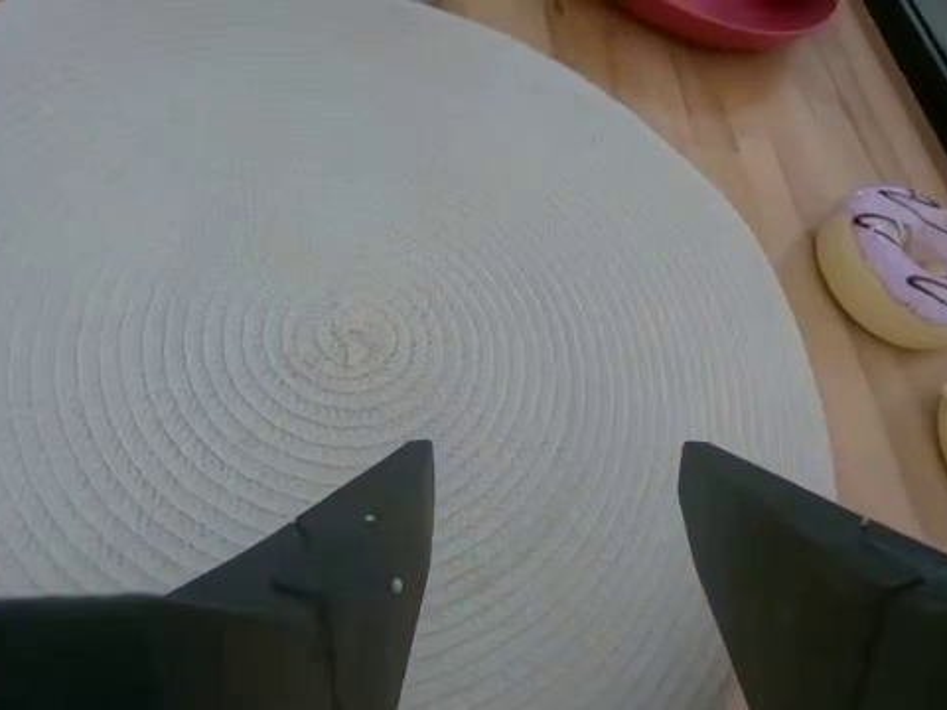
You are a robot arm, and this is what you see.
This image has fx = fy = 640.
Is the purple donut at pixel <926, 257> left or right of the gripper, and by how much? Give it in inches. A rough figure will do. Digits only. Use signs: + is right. 7
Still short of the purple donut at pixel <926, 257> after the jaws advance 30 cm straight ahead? no
